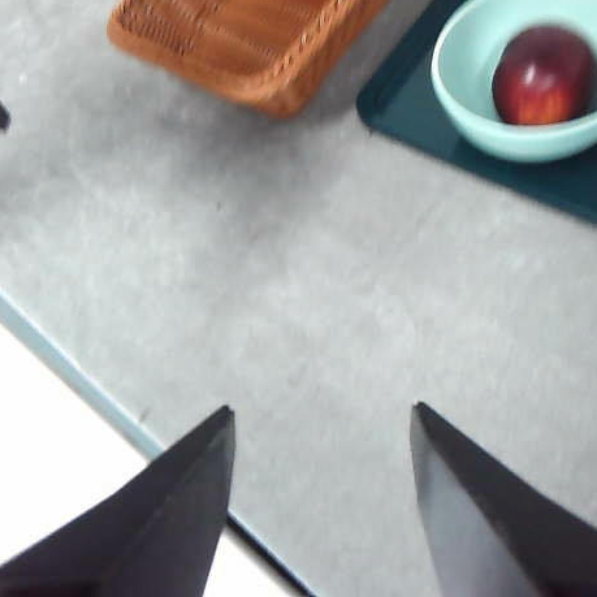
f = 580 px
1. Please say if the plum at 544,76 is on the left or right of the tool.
Right
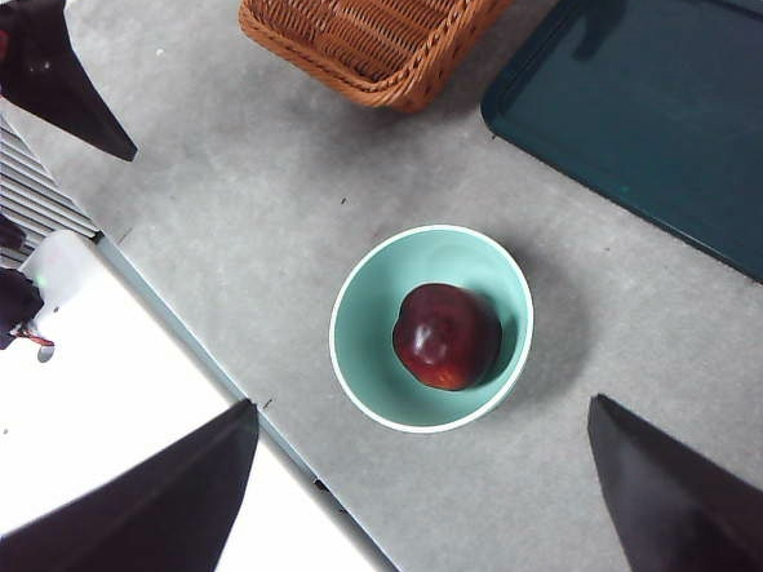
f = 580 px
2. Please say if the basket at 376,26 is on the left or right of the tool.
Left
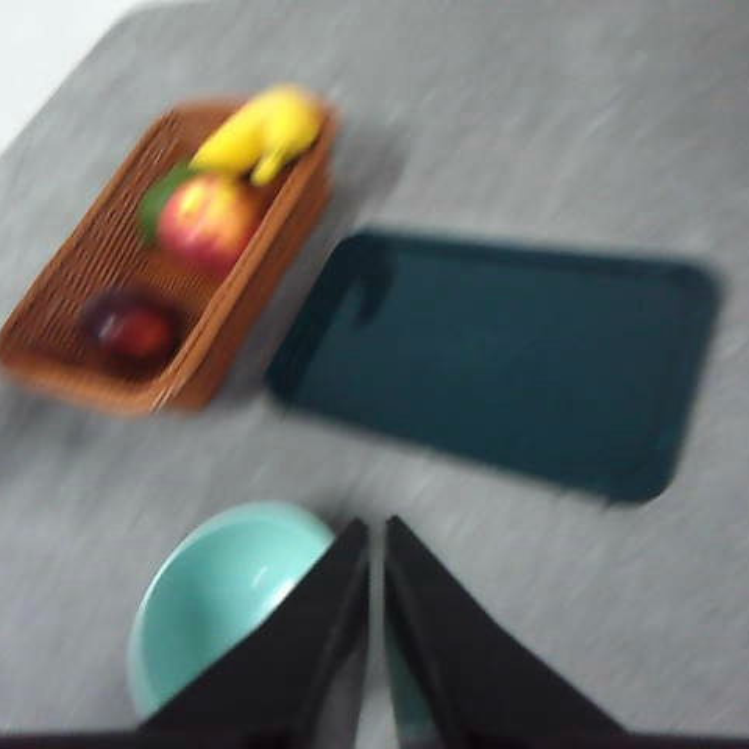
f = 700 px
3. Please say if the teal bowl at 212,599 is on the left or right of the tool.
Left
